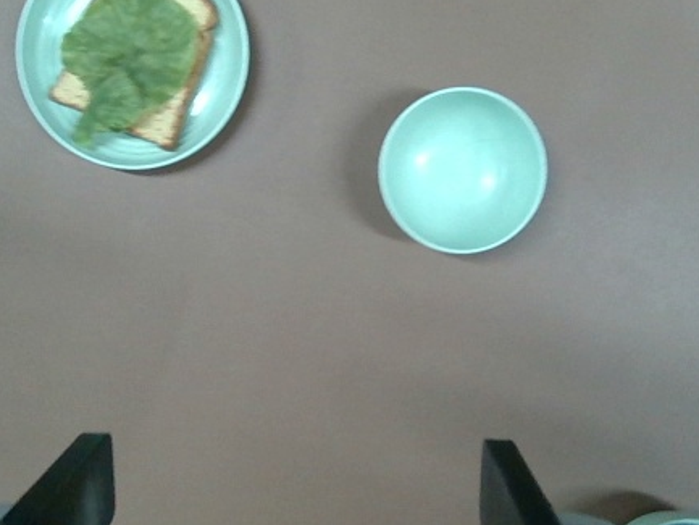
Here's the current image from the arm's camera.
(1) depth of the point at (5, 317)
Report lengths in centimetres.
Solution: 57.0 cm.
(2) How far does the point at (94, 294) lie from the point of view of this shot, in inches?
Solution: 22.4 in.
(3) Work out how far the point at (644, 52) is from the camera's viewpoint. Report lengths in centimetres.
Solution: 55.4 cm.
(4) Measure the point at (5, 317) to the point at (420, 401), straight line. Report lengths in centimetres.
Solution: 38.9 cm.
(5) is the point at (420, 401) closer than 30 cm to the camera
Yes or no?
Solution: No.
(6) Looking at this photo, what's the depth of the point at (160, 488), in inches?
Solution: 23.0 in.
